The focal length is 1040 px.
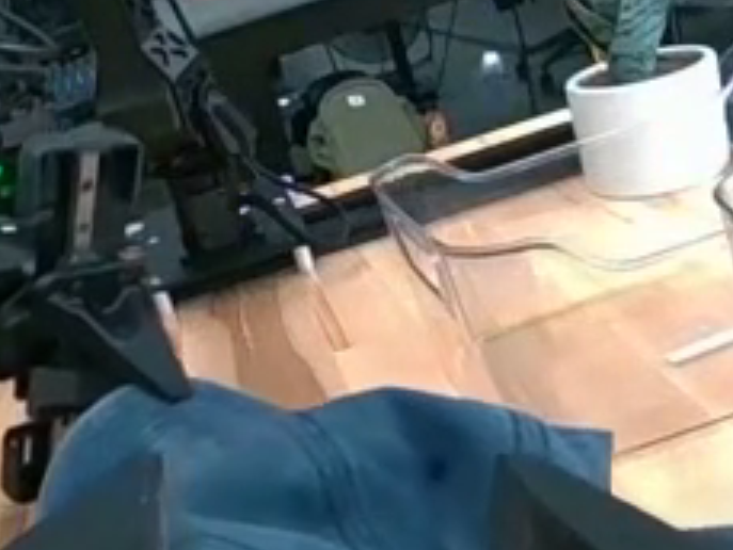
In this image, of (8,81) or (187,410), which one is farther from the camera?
(8,81)

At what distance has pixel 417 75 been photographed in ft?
12.230

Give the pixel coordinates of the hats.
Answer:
(392,490)

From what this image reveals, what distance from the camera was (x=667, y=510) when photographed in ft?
1.292

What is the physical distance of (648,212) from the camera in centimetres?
67.3

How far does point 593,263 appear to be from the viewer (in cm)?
62.3

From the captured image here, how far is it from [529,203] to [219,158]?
0.221m

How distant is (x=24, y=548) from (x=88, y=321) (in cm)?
37.0

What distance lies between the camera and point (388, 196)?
77.8 centimetres

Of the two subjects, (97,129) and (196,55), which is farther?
(196,55)

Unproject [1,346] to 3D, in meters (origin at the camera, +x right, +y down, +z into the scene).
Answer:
(-0.165, 0.032, 0.454)

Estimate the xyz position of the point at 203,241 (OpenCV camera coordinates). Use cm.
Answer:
(-12.1, -2.4, 75.3)

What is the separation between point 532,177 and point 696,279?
23.1 cm

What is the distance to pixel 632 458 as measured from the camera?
431 millimetres

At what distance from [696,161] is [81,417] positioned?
0.450m

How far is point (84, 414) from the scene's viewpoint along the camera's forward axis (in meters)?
0.450

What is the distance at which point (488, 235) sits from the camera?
2.344 feet

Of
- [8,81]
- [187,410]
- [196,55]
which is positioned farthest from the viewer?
[196,55]
